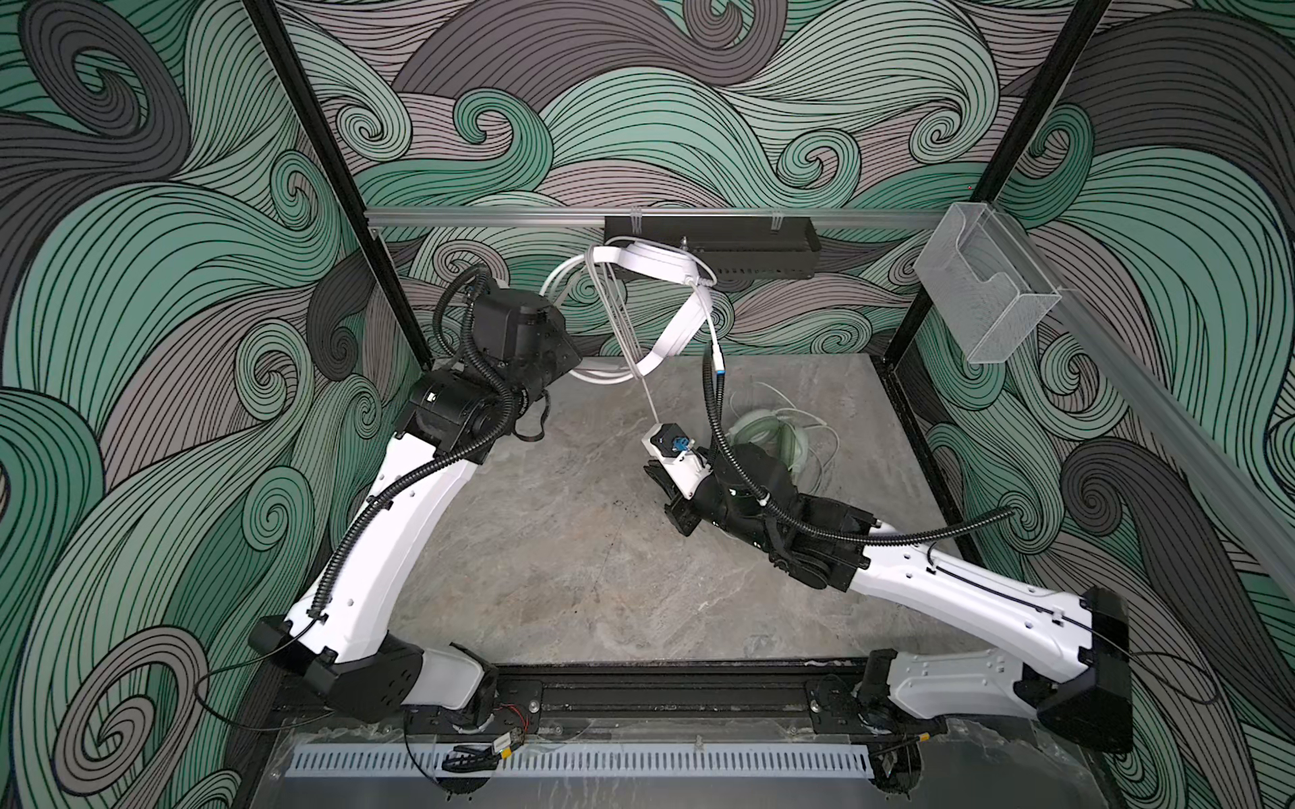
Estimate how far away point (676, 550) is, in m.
0.917
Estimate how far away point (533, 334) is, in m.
0.469
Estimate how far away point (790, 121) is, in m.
0.864
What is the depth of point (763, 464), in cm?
49.5
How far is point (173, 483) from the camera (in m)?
0.597
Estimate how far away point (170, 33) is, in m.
0.598
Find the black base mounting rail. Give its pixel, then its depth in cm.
(646, 698), 76.3 cm
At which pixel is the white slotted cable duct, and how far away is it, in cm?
(828, 760), 70.9 cm
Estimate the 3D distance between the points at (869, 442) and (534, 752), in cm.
87.2
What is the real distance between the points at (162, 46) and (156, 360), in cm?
38.1
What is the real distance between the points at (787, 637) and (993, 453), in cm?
53.9
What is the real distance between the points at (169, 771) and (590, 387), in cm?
89.2
